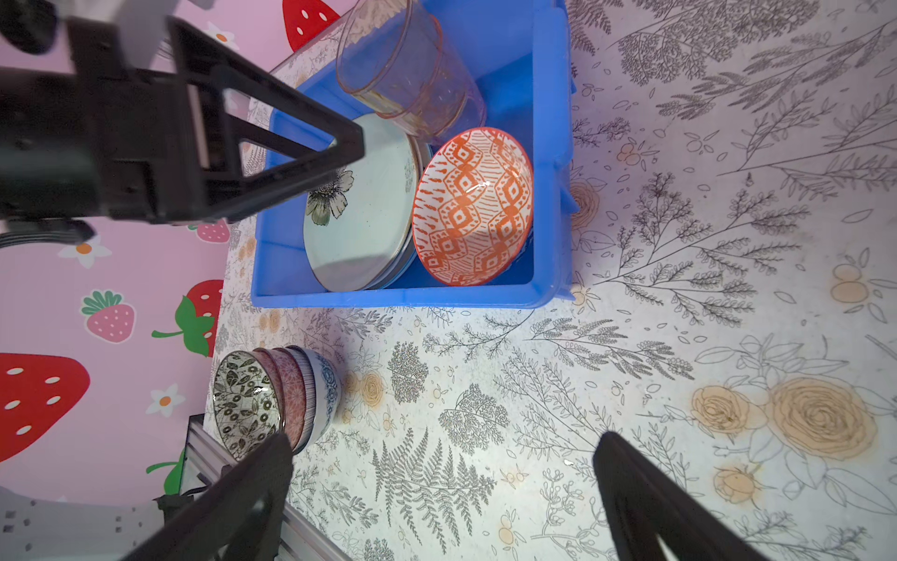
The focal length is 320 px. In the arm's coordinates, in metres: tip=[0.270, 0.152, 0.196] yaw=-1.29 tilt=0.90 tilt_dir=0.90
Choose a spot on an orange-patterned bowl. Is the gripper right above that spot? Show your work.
Orange-patterned bowl: at (471, 220)
Spot straight below the gripper: (581, 389)
Offset right in the image: about -0.078 m
Offset up in the image: about 0.139 m
Image right, in the arm's axes = (cos(yaw), sin(yaw)) = (cos(-1.29), sin(-1.29)) = (0.277, -0.961)
Image up, in the arm's axes = (-sin(yaw), cos(yaw)) = (0.961, 0.277)
Move = offset right * image right + offset up * image up = -0.078 * (0.277, -0.961) + 0.139 * (0.961, 0.277) = (0.112, 0.113) m
Goal = tip + move = (0.270, 0.152) + (0.112, 0.113) = (0.382, 0.265) m
Distance to move = sqrt(0.112^2 + 0.113^2) = 0.159 m
Lined up (within 0.02 m)? 0.159 >= 0.02, so no
